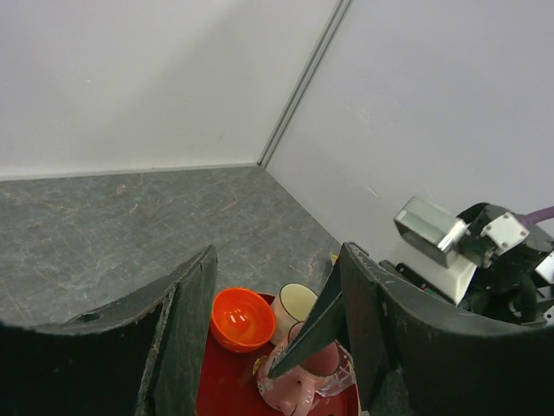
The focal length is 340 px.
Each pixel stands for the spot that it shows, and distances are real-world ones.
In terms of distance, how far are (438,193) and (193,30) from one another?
2.215ft

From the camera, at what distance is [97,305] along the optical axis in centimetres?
51.6

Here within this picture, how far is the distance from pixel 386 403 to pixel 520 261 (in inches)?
9.06

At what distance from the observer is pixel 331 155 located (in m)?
1.010

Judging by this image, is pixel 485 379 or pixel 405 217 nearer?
pixel 485 379

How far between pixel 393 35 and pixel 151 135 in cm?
65.0

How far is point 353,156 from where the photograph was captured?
3.163 feet

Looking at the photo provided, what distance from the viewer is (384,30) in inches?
33.82

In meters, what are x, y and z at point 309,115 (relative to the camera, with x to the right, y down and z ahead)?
(0.084, -0.287, 1.039)

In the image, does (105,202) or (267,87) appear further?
(267,87)

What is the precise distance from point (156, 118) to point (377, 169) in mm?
580

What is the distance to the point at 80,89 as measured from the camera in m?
0.634

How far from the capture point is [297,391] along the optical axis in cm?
44.8

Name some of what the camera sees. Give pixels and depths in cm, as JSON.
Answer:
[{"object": "round glossy red tray", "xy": [227, 385], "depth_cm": 50.4}]

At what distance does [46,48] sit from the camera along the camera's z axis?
0.557 m

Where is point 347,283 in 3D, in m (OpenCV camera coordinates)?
(0.025, 0.028, 0.129)

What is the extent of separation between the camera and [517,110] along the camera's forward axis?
0.709 meters
